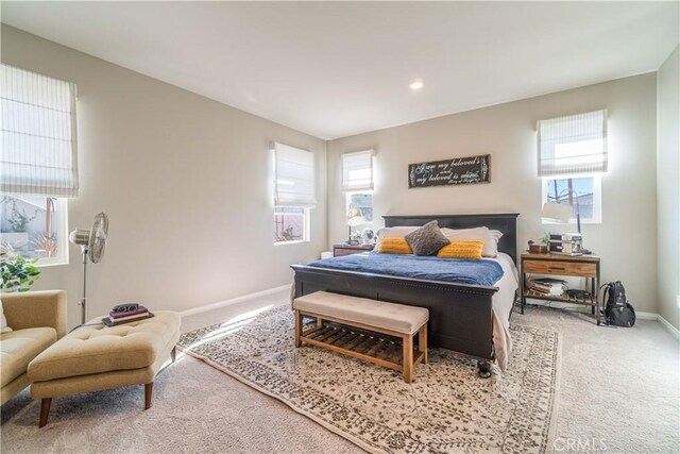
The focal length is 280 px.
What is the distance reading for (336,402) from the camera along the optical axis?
1803 millimetres

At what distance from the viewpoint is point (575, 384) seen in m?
1.99

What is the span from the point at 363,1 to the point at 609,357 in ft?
11.4

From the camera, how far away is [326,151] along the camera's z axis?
5711 mm

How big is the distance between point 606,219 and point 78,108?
19.1ft

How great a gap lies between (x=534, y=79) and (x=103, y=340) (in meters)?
4.71

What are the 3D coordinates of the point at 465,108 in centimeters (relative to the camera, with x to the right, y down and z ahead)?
(185, -173, 413)

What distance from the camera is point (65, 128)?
102 inches

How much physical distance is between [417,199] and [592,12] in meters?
2.84

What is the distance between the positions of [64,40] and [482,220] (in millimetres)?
5012

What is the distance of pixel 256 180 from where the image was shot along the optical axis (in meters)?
4.31

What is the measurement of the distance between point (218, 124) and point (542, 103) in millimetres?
4322

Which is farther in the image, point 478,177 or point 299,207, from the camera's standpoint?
point 299,207

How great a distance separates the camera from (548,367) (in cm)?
220

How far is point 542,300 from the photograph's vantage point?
3.64 meters

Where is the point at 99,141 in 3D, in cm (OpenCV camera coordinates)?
(-241, -85, 282)

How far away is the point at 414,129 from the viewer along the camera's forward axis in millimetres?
4664

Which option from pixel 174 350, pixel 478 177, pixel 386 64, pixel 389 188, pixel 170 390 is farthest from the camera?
pixel 389 188

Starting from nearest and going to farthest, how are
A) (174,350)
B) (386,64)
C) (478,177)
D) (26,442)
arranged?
(26,442)
(174,350)
(386,64)
(478,177)

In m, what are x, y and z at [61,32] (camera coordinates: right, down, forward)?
(-2.42, -1.69, 2.44)

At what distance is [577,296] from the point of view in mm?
3264

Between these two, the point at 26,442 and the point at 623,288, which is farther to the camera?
the point at 623,288

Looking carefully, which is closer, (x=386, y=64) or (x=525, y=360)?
(x=525, y=360)
